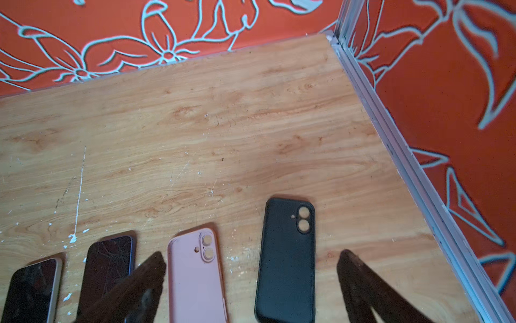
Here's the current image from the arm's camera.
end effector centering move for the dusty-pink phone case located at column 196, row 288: left by 79 millimeters; down by 175 millimeters
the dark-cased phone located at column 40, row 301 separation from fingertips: 369 millimeters
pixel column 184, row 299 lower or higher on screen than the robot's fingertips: lower
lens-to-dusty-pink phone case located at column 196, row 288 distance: 250 millimeters
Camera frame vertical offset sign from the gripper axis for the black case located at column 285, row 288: down
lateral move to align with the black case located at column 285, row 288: right by 43 millimeters
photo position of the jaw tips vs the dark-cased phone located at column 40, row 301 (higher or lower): higher
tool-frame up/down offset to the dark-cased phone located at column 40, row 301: down by 196 millimeters
